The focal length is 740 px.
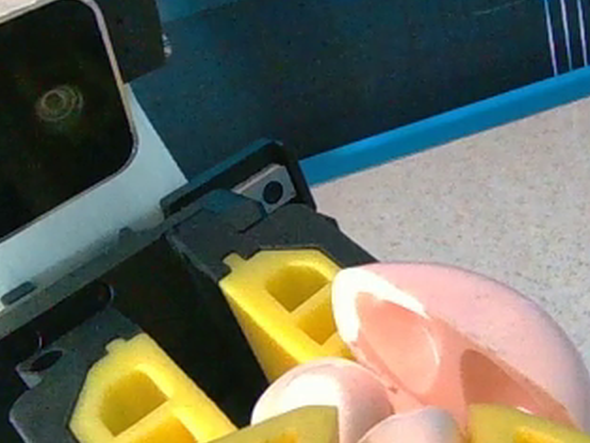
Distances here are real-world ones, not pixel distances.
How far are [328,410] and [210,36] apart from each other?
2.132 ft

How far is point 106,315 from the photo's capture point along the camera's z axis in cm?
15.0

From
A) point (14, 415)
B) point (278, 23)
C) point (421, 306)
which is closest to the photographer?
point (421, 306)

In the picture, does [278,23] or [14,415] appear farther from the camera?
[278,23]

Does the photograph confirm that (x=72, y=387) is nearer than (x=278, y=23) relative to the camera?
Yes

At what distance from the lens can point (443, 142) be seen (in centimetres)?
71.0

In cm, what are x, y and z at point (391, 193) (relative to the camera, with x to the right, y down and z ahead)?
(8.6, -2.5, 64.9)

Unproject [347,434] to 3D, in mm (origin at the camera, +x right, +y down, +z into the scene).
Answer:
(7, 27, 98)

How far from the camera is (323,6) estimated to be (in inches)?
27.70

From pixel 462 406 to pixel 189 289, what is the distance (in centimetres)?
8.0

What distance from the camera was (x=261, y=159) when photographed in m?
0.189

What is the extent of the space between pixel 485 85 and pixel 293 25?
219 millimetres

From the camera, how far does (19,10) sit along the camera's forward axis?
118 mm

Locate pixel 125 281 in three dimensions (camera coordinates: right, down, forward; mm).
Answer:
(-35, 12, 160)

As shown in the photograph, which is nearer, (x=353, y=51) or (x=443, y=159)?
(x=443, y=159)

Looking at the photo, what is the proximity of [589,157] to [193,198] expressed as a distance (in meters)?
0.507

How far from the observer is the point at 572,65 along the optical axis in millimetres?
772

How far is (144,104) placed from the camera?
72.6cm

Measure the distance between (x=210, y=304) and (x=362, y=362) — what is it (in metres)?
0.055

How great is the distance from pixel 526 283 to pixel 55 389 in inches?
16.32

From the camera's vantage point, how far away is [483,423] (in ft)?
0.271

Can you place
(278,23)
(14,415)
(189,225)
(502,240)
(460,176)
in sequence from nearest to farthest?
(14,415) < (189,225) < (502,240) < (460,176) < (278,23)

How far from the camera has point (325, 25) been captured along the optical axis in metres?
0.712
